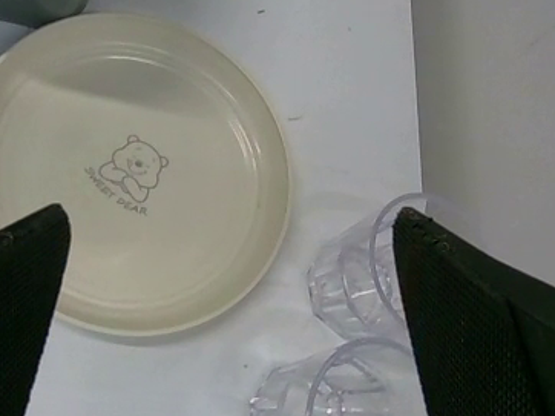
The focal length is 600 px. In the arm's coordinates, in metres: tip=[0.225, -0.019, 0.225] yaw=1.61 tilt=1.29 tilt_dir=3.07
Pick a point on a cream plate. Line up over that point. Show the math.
Cream plate: at (134, 177)
Spot straight below the gripper: (95, 315)
Gap right in the image ≈ 0.014 m
Gap up in the image ≈ 0.083 m
Image right, in the arm's axes = (cos(yaw), sin(yaw)) = (cos(1.61), sin(1.61)) = (-0.039, 0.999)
Image up, in the arm's axes = (-sin(yaw), cos(yaw)) = (-0.999, -0.039)
Move = gap right · image right + gap up · image up = 0.014 · (-0.039, 0.999) + 0.083 · (-0.999, -0.039) = (-0.083, 0.011) m
Target = tip + move = (0.225, -0.019) + (-0.083, 0.011) = (0.142, -0.008) m
Length of the move = √((-0.083)² + 0.011²) = 0.084 m
Lined up before the move (within 0.02 m)? 0.084 ≥ 0.02, so no
